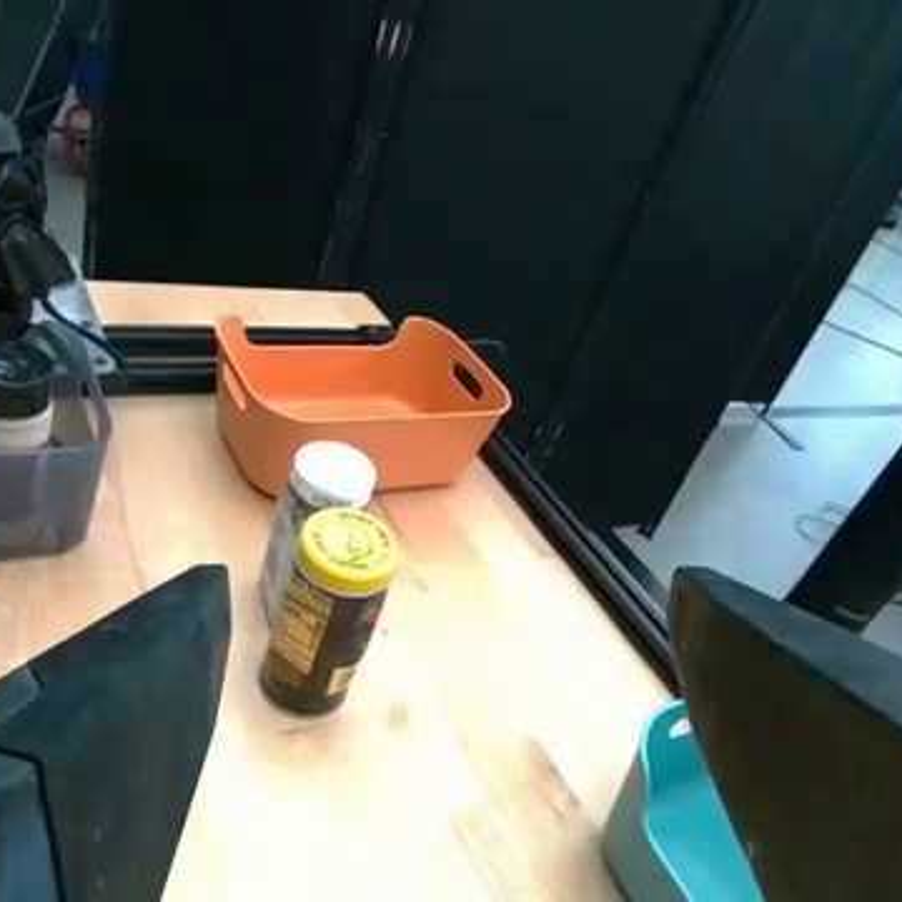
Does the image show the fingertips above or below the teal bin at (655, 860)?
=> above
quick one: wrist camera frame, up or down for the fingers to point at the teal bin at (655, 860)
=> down
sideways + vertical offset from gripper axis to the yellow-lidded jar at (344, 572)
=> 2.5 centimetres left, 12.5 centimetres down
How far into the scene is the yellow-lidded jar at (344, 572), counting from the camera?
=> 37.2 centimetres
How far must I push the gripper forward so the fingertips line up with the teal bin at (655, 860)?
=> 17.7 centimetres
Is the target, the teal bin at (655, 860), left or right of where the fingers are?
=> right
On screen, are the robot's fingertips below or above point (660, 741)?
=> above
